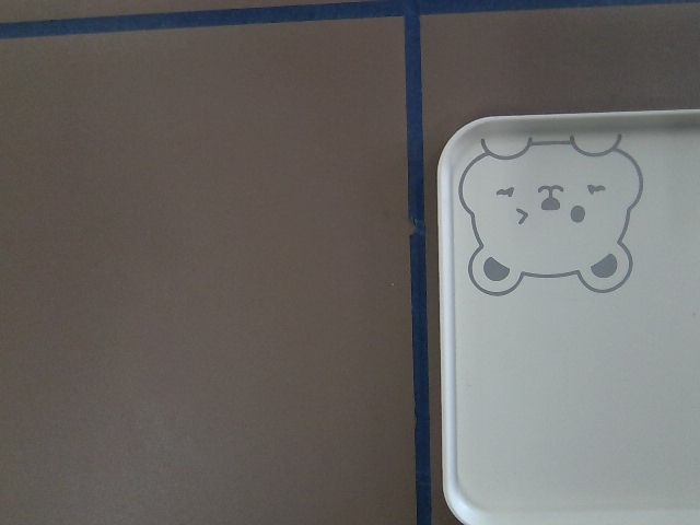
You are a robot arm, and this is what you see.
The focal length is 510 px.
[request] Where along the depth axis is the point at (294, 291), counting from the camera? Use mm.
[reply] Approx. 335 mm
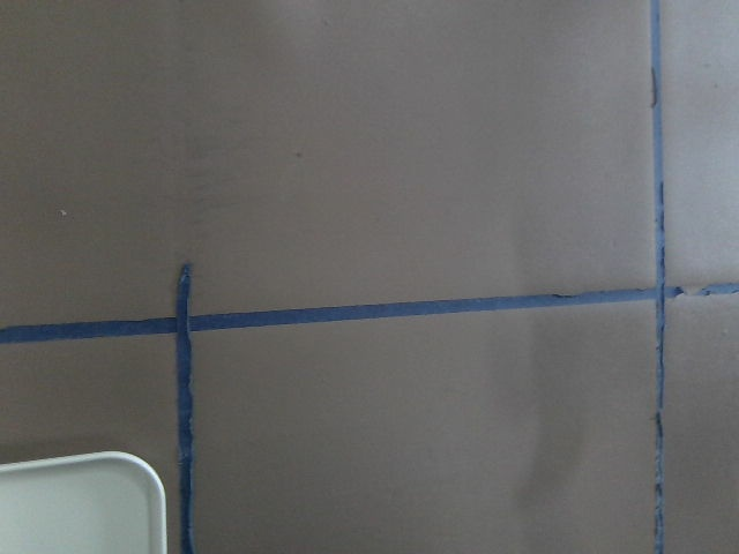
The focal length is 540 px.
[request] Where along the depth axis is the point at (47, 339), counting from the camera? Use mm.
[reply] Approx. 319 mm
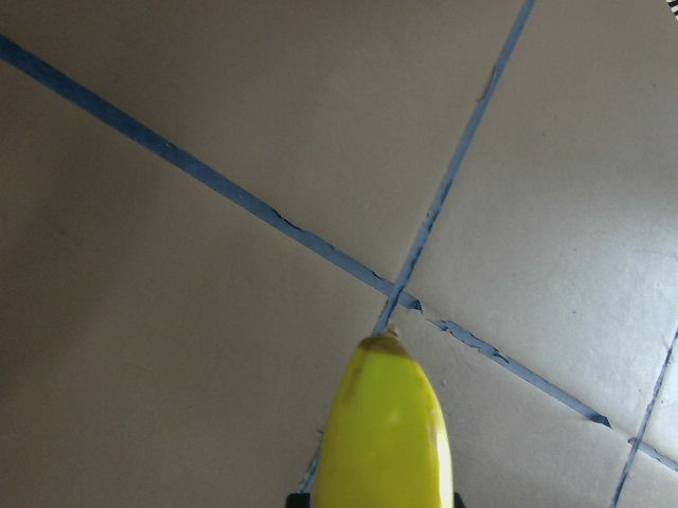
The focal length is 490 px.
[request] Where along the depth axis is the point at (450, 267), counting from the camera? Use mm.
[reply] Approx. 388 mm
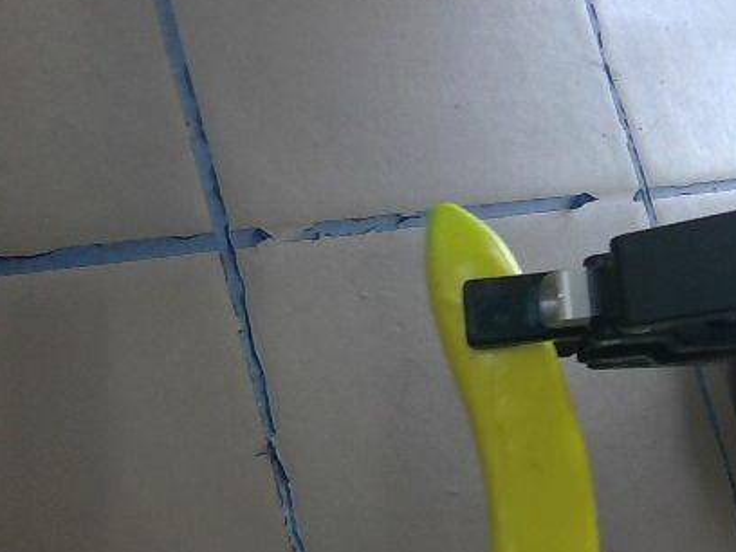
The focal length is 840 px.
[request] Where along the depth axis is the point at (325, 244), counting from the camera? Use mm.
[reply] Approx. 477 mm
